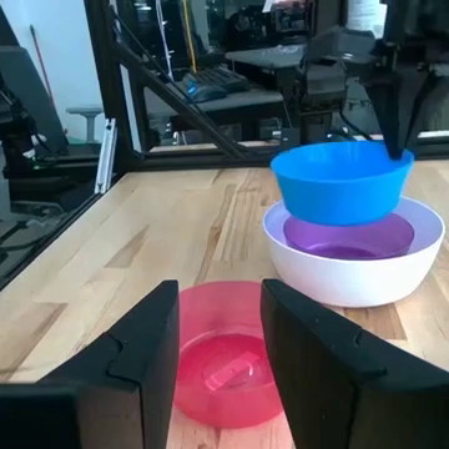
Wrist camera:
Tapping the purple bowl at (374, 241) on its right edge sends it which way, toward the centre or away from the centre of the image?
Toward the centre

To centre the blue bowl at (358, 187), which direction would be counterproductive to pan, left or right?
Left

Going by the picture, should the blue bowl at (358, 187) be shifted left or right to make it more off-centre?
Right

